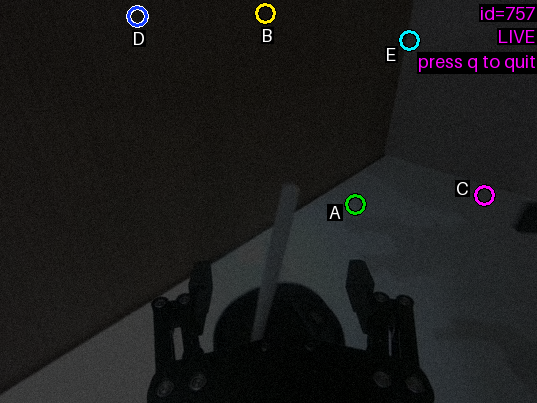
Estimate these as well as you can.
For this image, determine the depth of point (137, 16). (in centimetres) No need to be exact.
25 cm

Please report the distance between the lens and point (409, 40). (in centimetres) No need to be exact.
62 cm

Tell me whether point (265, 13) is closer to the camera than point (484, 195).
yes

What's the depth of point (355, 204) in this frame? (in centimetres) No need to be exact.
57 cm

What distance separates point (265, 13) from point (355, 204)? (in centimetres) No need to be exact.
34 cm

